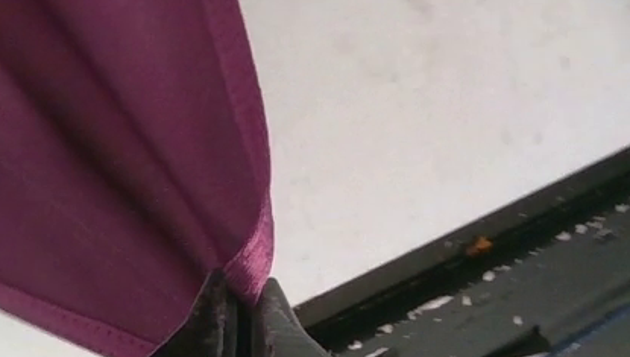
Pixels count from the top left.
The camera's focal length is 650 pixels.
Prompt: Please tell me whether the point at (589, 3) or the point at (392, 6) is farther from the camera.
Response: The point at (589, 3) sits farther back.

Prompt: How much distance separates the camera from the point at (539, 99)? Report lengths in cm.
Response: It's 33.2 centimetres away.

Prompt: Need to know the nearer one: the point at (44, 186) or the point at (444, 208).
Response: The point at (44, 186) is in front.

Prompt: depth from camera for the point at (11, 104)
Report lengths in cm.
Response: It's about 17.9 centimetres away.

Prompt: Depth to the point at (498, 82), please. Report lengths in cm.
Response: The camera is 31.6 centimetres from the point at (498, 82).

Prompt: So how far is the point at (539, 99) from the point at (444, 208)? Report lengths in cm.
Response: It's about 7.7 centimetres.

